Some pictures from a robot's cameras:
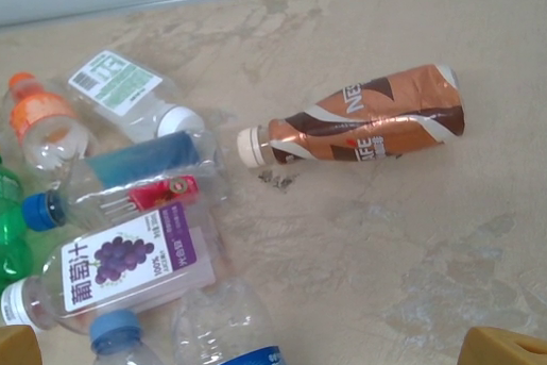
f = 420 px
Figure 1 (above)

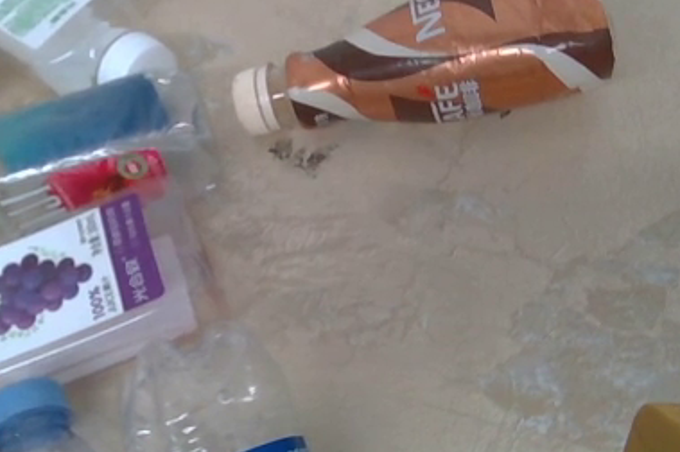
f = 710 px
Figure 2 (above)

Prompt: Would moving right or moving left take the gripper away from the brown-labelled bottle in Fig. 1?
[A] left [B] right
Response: [A]

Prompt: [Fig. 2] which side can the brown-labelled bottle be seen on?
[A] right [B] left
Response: [A]

